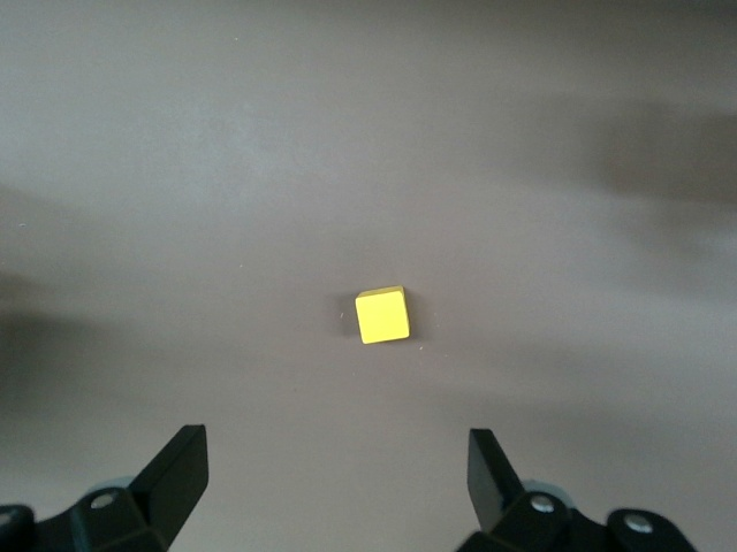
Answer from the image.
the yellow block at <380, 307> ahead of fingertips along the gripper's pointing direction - 302mm
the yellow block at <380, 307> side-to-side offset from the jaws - 23mm right
